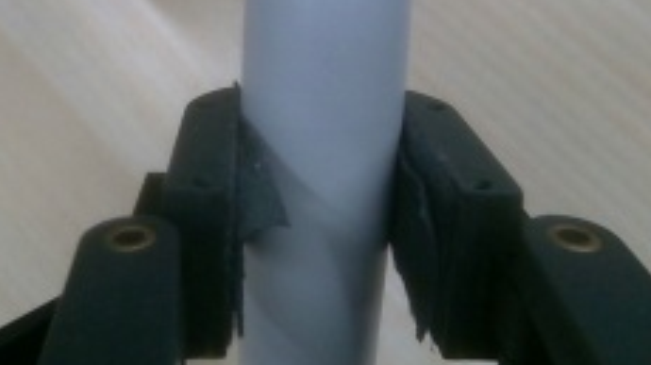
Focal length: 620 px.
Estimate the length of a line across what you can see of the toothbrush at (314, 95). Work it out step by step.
Real size ≈ 2.4 cm
Edge pixels: (240, 91), (404, 101)
Apparent size = √((404 - 240)² + (101 - 91)²) = 164 px
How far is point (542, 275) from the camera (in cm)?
6.3
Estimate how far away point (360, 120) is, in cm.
8.7
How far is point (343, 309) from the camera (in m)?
0.094
